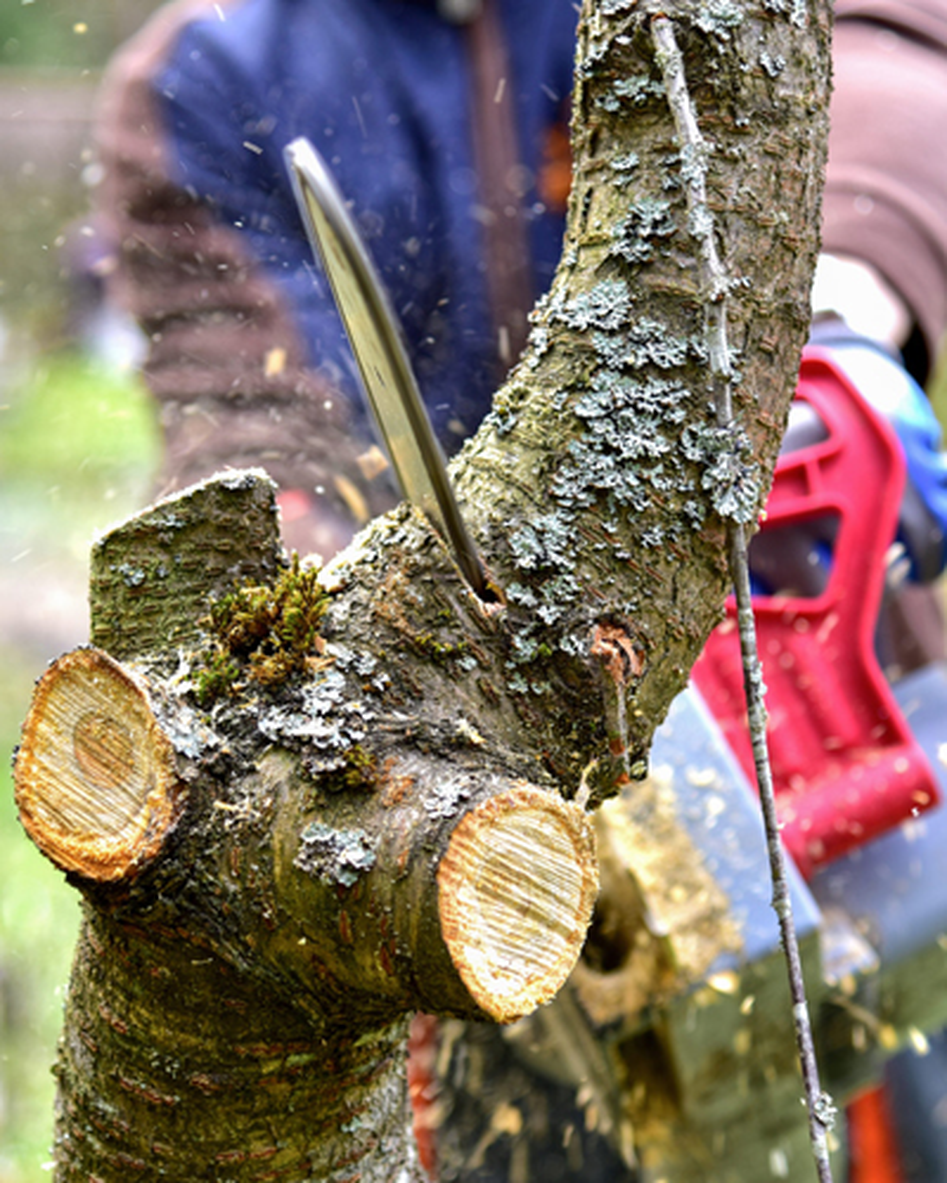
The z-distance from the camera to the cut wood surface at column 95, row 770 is 55.1 cm.
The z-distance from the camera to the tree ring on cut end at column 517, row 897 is 52.1 cm.
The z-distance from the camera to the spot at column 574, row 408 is 59.3 cm.
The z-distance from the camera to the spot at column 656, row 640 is 59.4 cm.
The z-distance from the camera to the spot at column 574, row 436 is 59.2 cm.
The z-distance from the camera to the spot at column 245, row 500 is 59.9 cm.
